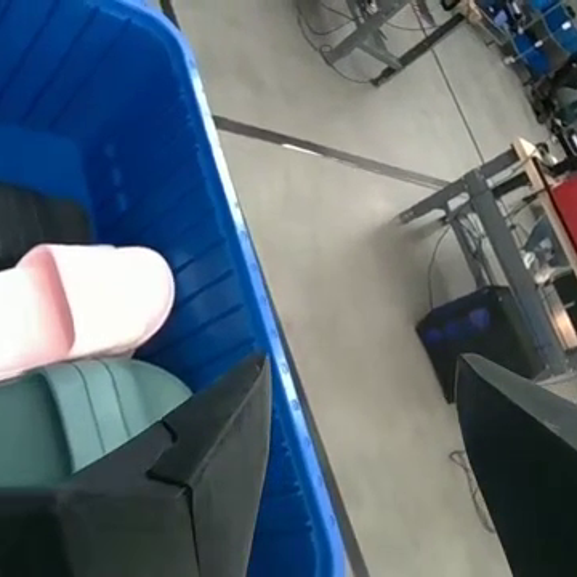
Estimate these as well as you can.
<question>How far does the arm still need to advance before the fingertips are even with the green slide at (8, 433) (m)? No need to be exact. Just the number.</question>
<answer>0.20</answer>
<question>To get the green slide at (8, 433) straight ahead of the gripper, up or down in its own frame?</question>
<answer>down</answer>
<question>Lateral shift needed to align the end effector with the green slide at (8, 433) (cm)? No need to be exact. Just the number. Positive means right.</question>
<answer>-23</answer>
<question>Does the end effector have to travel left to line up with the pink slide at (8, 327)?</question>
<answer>yep</answer>
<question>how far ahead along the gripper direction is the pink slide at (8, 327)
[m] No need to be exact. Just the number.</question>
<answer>0.24</answer>
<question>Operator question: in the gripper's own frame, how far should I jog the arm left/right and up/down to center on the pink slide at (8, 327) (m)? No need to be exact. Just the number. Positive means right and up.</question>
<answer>(-0.24, -0.11)</answer>
